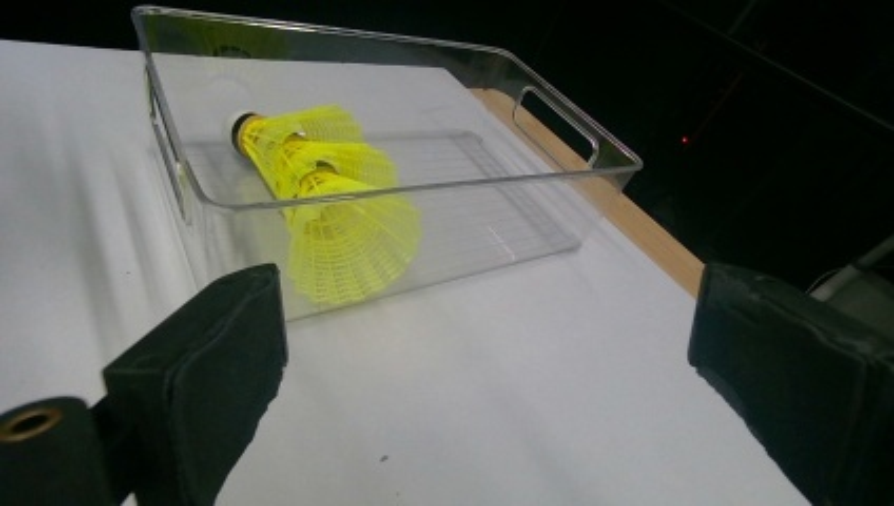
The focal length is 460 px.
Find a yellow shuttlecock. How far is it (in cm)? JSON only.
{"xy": [355, 232], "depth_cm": 19.1}
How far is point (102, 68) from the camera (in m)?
0.306
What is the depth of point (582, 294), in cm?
30.3
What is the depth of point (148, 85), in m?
0.211
